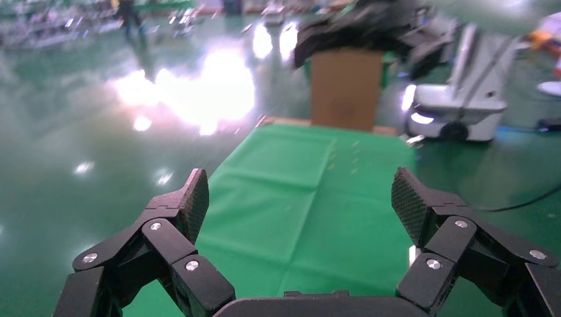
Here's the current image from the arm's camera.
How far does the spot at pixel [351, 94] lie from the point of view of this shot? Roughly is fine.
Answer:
1.53 m
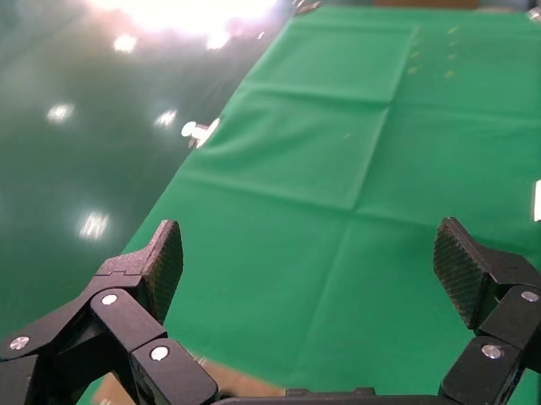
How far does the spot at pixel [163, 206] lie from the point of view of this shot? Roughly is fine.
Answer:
0.67 m
